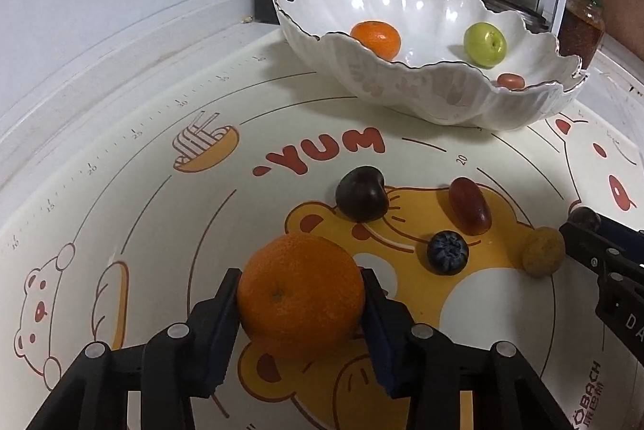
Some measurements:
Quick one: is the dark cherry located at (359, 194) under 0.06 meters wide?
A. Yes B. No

A. Yes

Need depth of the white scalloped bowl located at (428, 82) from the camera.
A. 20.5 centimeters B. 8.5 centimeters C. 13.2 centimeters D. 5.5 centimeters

C. 13.2 centimeters

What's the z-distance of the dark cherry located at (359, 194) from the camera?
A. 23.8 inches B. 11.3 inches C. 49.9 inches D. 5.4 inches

D. 5.4 inches

